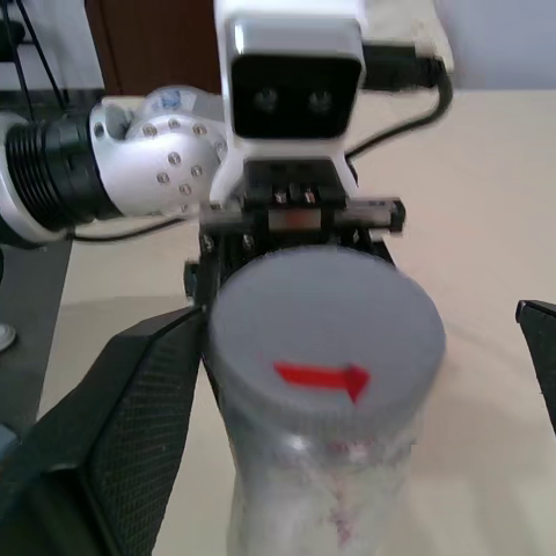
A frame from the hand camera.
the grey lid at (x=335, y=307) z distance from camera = 10 cm
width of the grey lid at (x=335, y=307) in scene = 5 cm
